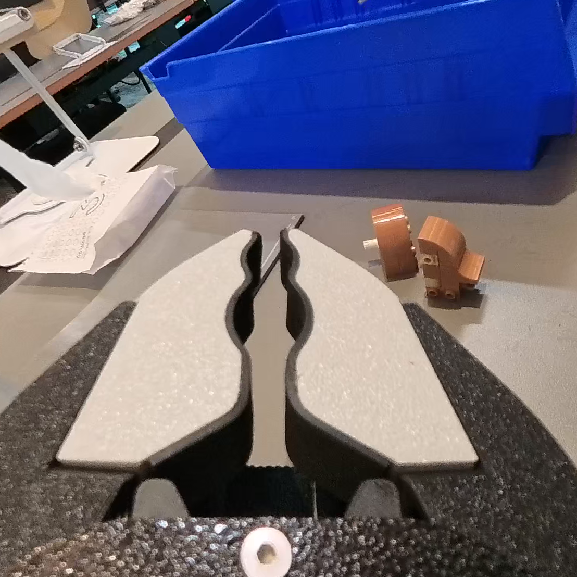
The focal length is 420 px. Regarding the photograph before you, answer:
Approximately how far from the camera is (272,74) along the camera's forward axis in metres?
0.269

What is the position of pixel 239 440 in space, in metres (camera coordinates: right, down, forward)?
(-0.009, 0.026, 0.074)

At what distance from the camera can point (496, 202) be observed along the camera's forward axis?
9.61 inches

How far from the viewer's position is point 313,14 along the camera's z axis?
426 mm

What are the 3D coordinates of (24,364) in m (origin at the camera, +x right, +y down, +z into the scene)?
(-0.180, 0.050, 0.279)

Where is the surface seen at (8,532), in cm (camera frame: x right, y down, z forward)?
(-3.6, 3.1, 5.4)

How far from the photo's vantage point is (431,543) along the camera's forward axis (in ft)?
0.172

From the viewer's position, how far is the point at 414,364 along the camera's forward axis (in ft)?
0.267

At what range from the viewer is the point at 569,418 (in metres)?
0.159

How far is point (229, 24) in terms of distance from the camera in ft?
1.278

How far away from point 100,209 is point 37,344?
11.7 centimetres

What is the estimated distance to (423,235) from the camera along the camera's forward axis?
189mm

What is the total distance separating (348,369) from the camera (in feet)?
0.262
